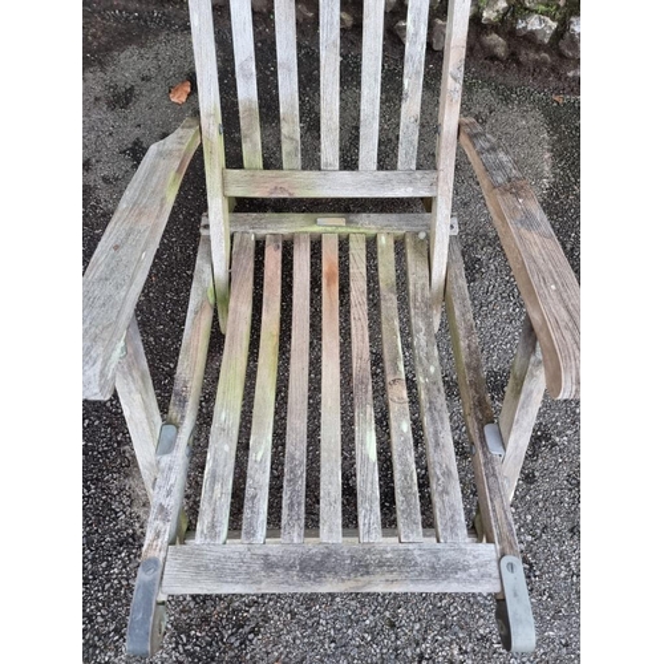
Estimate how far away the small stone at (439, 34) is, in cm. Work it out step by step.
Endpoints: (439, 18), (436, 51)
True size ≈ 11.1 cm
Size in pixels = √((439 - 436)² + (51 - 18)²) = 33 px
Focal length ≈ 600 px
Distance from the camera = focal length × true size / size in pixels = 600 × 11.1 / 33 = 201.8 cm
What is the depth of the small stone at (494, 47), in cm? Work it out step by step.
Endpoints: (480, 46), (508, 46)
True size ≈ 9.6 cm
Size in pixels = 508 - 480 = 28 px
Distance from the camera = focal length × true size / size in pixels = 600 × 9.6 / 28 = 205.7 cm
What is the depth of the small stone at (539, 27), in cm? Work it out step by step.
Endpoints: (517, 20), (552, 35)
True size ≈ 12.8 cm
Size in pixels = √((552 - 517)² + (35 - 20)²) = 38 px
Distance from the camera = focal length × true size / size in pixels = 600 × 12.8 / 38 = 202.1 cm
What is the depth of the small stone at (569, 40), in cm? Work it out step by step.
Endpoints: (571, 16), (571, 59)
True size ≈ 14.3 cm
Size in pixels = 59 - 16 = 43 px
Distance from the camera = focal length × true size / size in pixels = 600 × 14.3 / 43 = 199.5 cm
